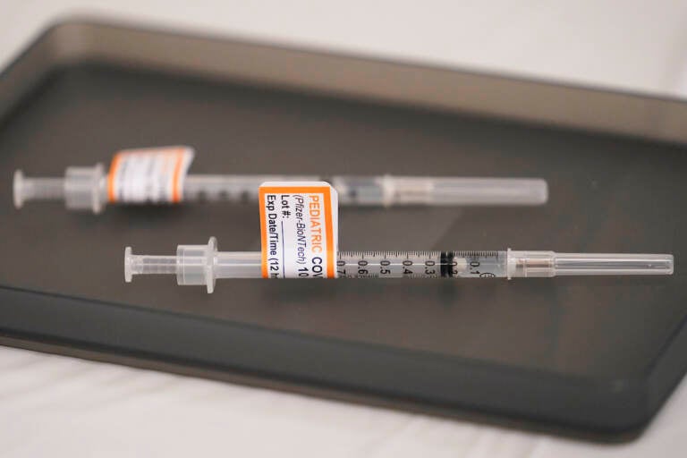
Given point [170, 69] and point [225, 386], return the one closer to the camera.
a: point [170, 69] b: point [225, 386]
b
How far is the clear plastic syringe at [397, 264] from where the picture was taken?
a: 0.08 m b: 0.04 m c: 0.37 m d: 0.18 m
c
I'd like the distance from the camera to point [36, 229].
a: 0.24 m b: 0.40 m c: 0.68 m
b
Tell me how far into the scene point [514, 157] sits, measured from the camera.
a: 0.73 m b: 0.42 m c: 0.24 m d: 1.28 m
b
